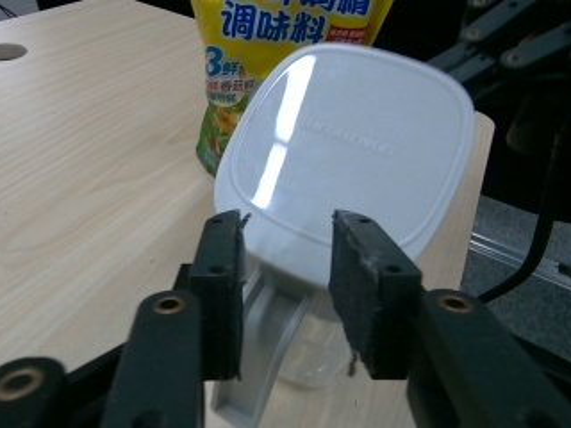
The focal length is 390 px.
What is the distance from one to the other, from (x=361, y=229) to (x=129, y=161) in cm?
26.4

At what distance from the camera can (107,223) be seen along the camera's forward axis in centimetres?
25.7

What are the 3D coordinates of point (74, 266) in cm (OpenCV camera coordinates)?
(-13.0, 3.2, 22.8)

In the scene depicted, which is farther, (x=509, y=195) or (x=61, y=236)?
(x=509, y=195)

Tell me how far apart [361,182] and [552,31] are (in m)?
0.115

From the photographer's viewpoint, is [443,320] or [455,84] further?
[455,84]

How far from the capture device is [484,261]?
1102 mm

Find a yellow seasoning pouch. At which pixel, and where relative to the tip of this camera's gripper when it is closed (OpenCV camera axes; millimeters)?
(272, 43), offset (-10, -119, 138)

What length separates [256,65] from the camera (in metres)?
0.262

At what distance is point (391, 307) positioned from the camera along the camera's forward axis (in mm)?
76

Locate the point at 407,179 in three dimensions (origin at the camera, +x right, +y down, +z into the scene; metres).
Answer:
(0.041, -0.012, 0.133)

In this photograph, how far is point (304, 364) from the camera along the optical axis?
0.624 ft

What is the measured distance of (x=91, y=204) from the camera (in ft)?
0.876

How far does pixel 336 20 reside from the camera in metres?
0.245

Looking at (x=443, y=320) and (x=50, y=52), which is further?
(x=50, y=52)

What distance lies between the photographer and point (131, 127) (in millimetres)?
344

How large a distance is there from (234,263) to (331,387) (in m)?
0.153

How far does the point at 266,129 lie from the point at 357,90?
0.136 ft
